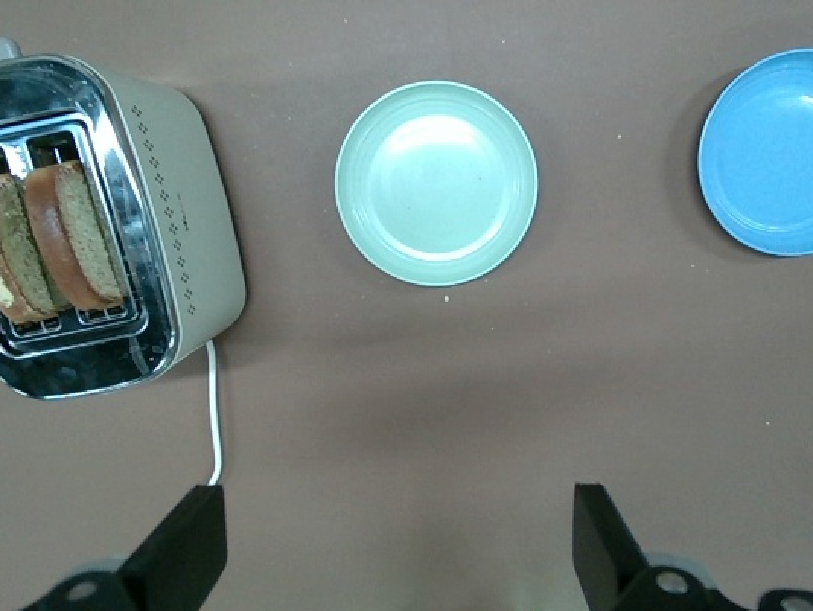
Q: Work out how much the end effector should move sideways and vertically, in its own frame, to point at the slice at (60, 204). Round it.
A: 24 centimeters left, 9 centimeters up
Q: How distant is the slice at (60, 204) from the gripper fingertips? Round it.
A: 34 centimeters
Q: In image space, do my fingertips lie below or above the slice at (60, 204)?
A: below
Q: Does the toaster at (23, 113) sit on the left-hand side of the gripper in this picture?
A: yes
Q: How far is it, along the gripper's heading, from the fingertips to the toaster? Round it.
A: 26 centimeters
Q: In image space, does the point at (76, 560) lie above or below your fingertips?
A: below
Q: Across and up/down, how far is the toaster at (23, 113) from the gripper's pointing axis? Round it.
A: 28 centimeters left, 15 centimeters up
